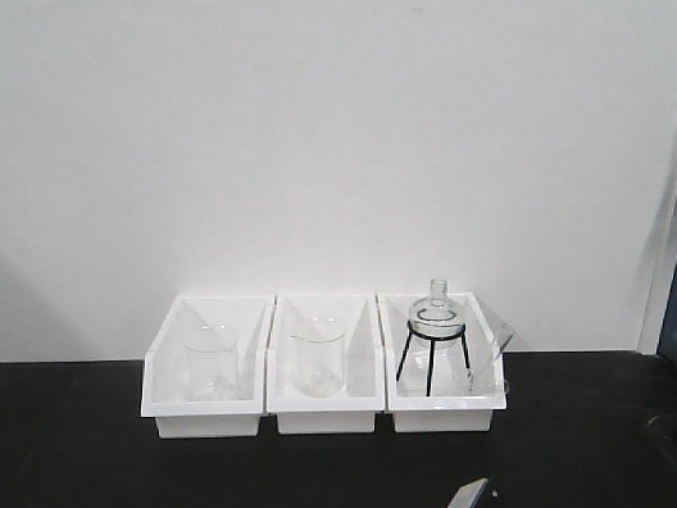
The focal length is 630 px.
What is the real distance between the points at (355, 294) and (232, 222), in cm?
22.0
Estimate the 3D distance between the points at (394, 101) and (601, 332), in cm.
51.8
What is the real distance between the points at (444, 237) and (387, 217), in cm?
9.3
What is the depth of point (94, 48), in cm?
84.4
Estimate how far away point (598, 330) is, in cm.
105.8
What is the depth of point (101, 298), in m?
0.995
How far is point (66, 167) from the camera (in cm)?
91.1
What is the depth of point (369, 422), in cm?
84.5
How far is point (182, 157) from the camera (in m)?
0.906
